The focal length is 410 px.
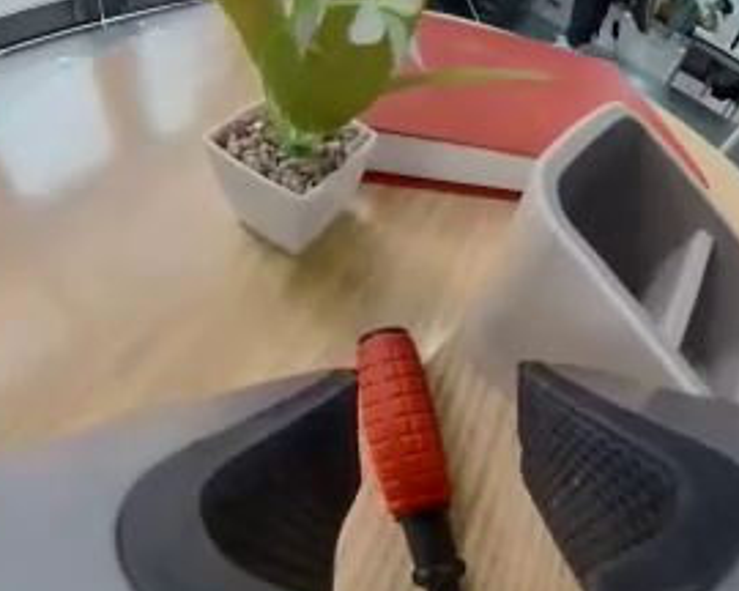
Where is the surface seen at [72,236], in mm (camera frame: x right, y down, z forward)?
(-134, -19, 170)

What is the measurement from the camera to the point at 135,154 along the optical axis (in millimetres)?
199

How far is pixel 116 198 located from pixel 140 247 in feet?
0.11

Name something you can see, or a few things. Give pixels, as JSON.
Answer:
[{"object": "red handle", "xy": [398, 430]}]

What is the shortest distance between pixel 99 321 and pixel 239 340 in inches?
2.21

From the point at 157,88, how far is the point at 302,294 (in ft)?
0.56

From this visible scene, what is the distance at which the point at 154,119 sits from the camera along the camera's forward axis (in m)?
0.21

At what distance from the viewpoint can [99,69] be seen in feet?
0.75

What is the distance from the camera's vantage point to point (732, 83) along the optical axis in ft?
6.60

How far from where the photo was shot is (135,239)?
17.6 cm

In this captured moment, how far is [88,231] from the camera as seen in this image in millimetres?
173

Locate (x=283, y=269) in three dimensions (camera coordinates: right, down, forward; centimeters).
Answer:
(-3.8, -1.1, 18.2)

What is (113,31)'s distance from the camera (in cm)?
145.3

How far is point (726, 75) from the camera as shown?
2.00 meters
